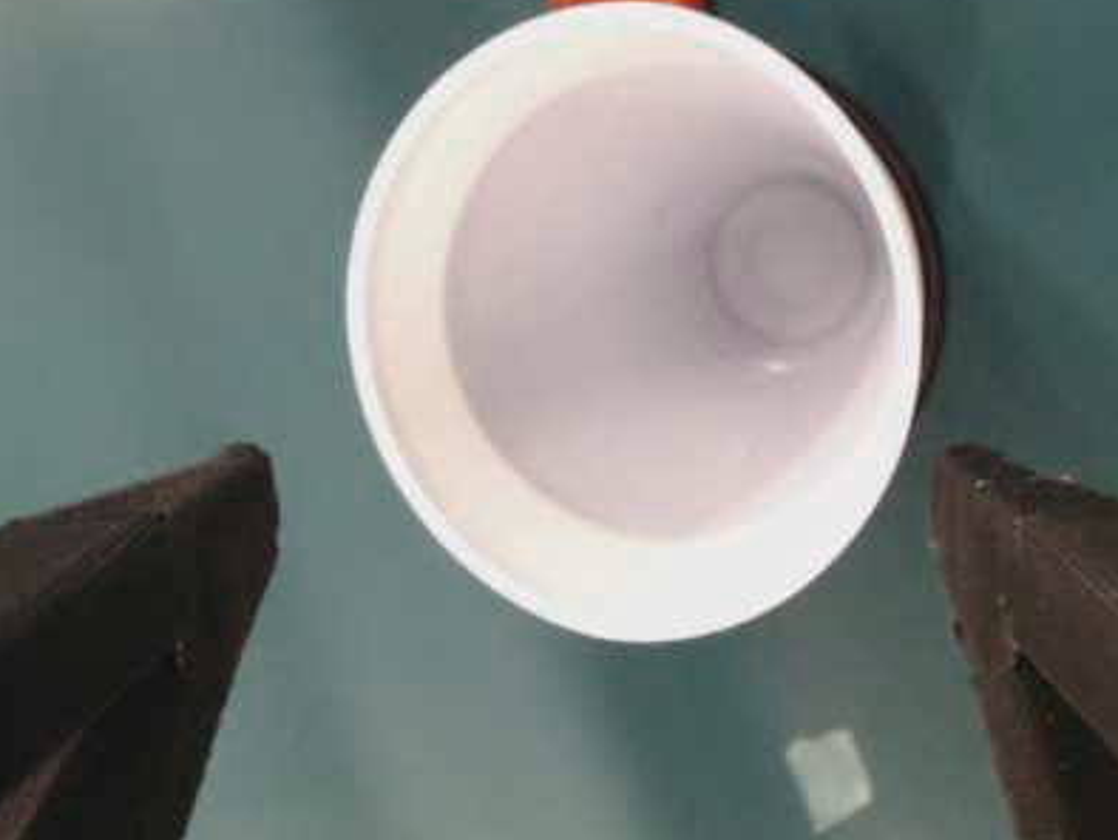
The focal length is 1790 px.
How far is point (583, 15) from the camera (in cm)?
21.8
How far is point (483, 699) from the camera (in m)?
0.335
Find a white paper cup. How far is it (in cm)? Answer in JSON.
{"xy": [637, 268], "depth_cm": 29.3}
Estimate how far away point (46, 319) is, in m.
0.330
